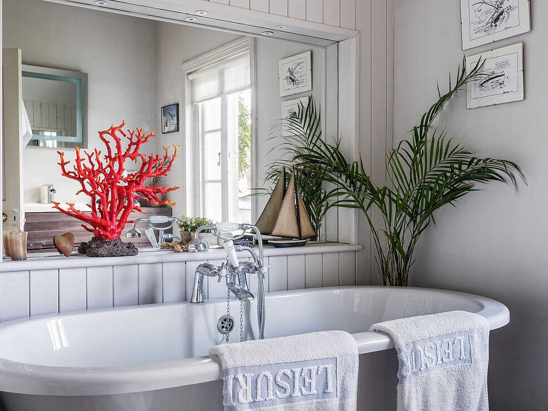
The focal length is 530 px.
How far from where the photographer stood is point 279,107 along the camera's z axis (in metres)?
2.65

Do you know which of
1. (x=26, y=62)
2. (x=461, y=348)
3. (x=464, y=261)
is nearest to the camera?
(x=461, y=348)

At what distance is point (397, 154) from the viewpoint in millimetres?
2698

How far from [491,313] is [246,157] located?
130 cm

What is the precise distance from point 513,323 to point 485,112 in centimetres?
90

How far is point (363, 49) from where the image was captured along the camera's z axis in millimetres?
2646

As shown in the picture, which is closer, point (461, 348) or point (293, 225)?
point (461, 348)

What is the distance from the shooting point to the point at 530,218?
2.11 meters

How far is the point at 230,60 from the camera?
250 centimetres

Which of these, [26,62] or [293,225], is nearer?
[26,62]

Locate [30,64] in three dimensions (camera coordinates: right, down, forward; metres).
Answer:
(-0.94, -0.55, 2.02)

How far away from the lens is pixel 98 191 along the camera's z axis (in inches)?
80.6

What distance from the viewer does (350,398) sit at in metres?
1.47

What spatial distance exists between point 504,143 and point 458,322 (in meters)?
0.88

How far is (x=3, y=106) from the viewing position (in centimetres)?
194

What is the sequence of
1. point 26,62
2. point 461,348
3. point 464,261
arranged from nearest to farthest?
point 461,348 < point 26,62 < point 464,261

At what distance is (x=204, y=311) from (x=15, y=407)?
0.79 metres

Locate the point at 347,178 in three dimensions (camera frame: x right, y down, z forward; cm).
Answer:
(35, -13, 251)

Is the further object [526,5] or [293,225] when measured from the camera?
[293,225]

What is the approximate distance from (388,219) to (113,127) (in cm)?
137

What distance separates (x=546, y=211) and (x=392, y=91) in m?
1.02

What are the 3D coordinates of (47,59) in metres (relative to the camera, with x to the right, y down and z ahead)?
(-0.89, -0.58, 2.07)

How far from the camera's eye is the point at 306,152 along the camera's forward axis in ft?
8.83
